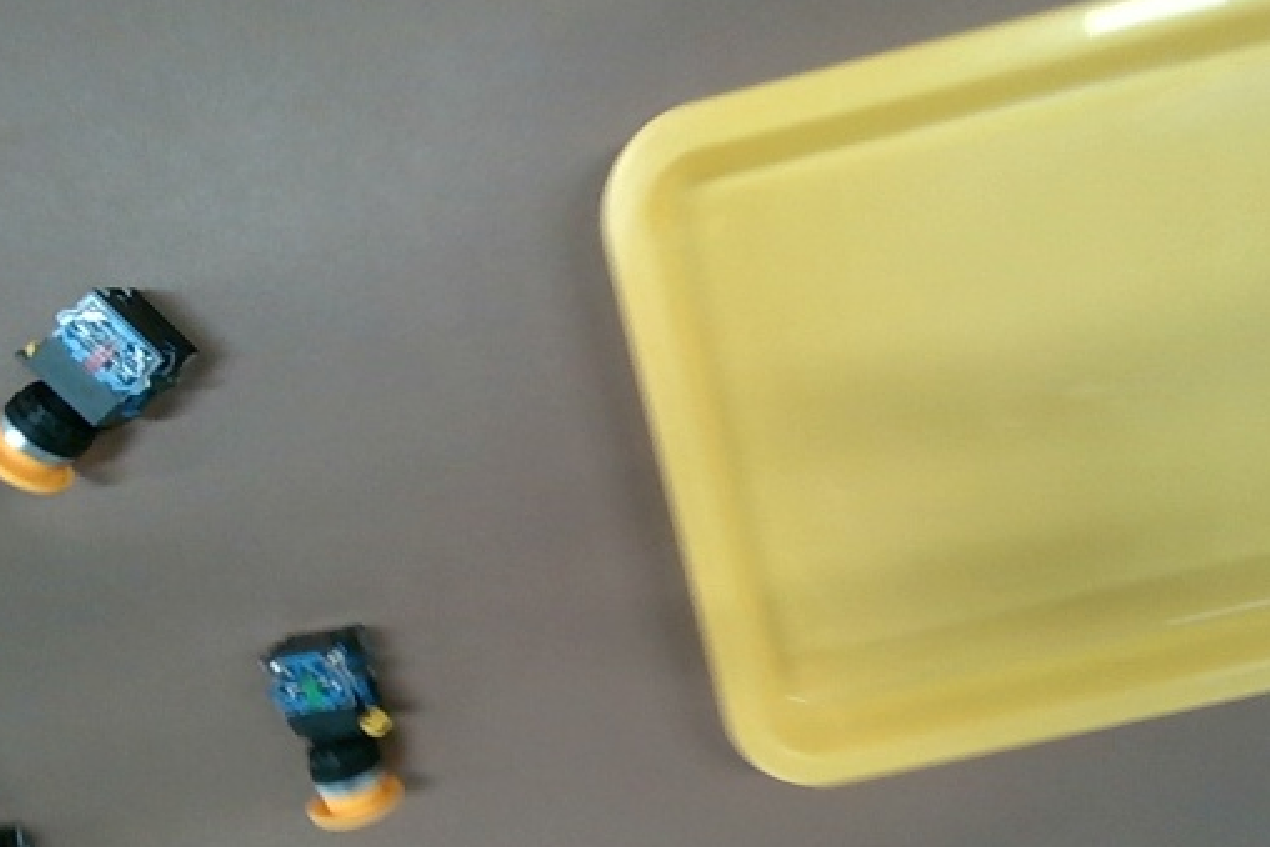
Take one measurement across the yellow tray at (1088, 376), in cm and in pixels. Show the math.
Physical size ~ 26.6 cm
Edge pixels: (1026, 19), (1177, 710)
Size in pixels = sqrt((1177 - 1026)**2 + (710 - 19)**2) = 707 px
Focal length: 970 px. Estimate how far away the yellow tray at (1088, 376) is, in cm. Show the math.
Depth = focal length * physical size / size in pixels = 970 * 26.6 / 707 = 36.5 cm
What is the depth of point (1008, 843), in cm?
44.2
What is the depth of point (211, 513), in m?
0.391
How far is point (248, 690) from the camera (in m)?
0.416
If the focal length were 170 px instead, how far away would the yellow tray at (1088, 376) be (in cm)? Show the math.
Depth = focal length * physical size / size in pixels = 170 * 26.6 / 707 = 6.4 cm
